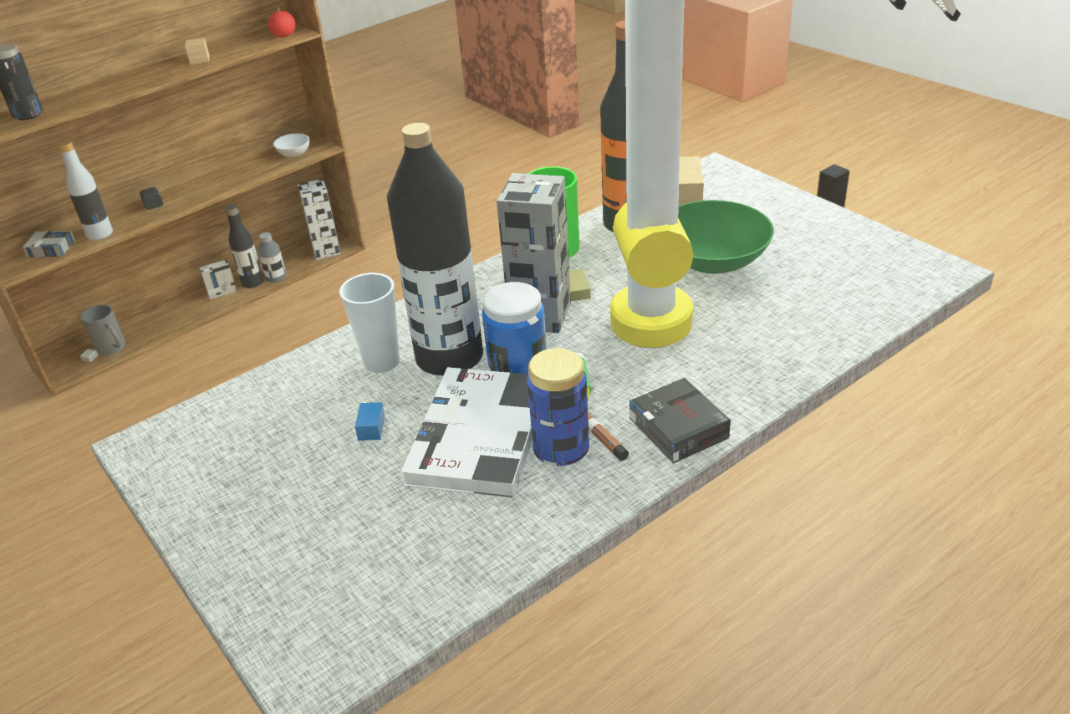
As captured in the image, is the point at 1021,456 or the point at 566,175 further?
the point at 1021,456

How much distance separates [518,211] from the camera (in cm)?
118.5

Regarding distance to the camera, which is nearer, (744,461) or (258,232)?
(744,461)

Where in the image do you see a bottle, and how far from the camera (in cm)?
(435, 257), 112.5 cm

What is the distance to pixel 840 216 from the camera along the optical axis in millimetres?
1471

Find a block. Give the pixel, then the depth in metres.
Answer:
(578, 285), 1.340 metres

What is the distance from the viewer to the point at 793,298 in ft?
4.31

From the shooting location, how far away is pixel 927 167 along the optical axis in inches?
116.23

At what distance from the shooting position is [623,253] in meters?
1.19

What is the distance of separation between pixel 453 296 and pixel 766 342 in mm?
399

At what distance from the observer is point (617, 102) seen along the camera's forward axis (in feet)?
4.44

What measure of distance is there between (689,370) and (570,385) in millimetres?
241

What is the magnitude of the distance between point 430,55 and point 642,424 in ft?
10.26

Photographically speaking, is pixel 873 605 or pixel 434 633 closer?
pixel 434 633

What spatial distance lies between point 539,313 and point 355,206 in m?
1.64

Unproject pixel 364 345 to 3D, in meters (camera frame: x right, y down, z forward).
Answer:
(-0.211, -0.014, 1.216)

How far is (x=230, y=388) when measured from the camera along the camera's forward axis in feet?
4.07

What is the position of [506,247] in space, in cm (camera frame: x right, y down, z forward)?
(-3.6, -13.6, 122.1)

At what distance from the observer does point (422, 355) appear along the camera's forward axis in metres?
1.23
